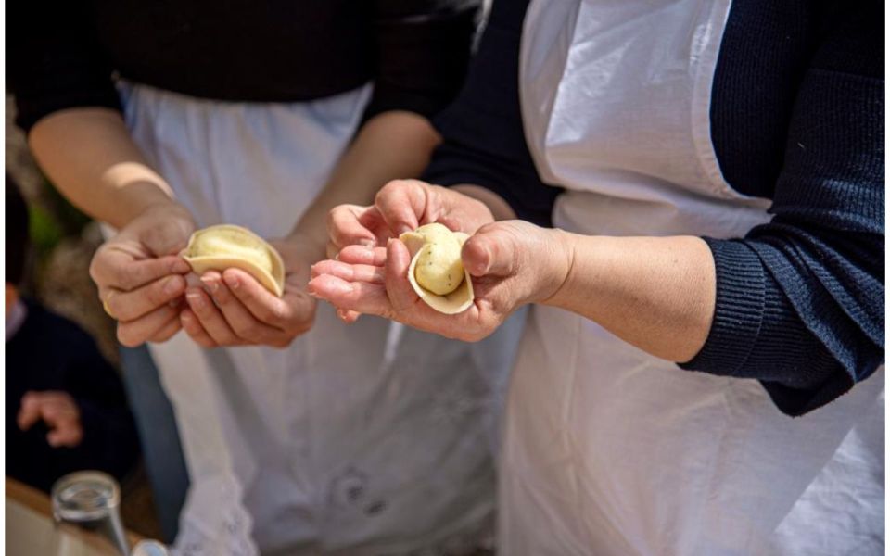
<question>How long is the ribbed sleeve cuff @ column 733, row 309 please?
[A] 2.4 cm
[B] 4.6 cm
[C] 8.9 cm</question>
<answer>C</answer>
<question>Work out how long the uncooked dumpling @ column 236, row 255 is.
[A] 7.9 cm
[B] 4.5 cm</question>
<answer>A</answer>
